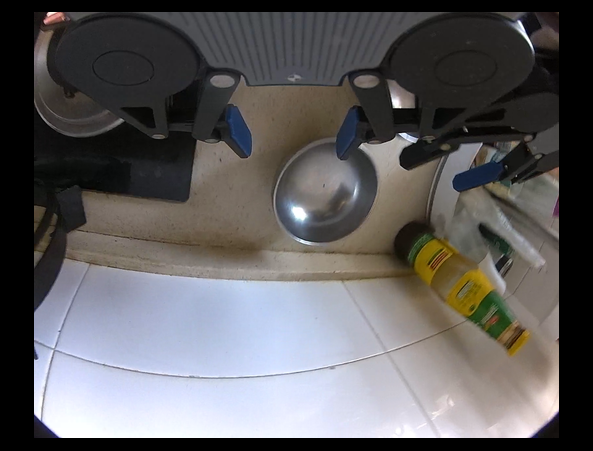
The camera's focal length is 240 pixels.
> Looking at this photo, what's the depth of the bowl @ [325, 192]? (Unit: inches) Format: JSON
{"result_in": 11.0}
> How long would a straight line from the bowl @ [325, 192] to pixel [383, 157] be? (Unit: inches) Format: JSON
{"result_in": 3.7}
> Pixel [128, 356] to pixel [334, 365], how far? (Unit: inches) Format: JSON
{"result_in": 7.2}
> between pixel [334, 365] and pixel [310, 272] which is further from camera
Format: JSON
{"result": "pixel [310, 272]"}
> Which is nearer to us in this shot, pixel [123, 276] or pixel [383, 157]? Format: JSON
{"result": "pixel [123, 276]"}
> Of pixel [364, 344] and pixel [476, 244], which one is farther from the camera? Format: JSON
{"result": "pixel [476, 244]"}
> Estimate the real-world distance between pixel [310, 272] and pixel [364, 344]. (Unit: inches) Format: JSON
{"result_in": 4.4}
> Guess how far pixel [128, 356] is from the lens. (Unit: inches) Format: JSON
{"result_in": 5.5}
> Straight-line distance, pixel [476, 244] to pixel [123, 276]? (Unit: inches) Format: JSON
{"result_in": 19.3}
